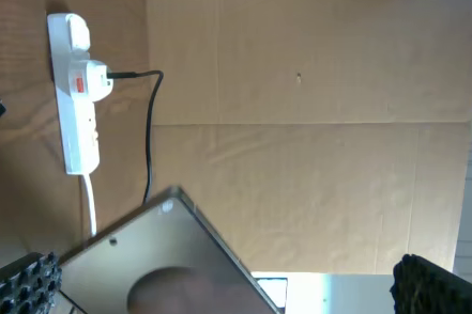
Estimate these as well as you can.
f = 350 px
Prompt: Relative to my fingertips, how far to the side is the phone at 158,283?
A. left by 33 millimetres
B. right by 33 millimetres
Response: A

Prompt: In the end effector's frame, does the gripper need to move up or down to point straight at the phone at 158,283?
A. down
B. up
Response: A

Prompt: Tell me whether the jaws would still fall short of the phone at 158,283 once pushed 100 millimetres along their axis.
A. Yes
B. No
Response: B

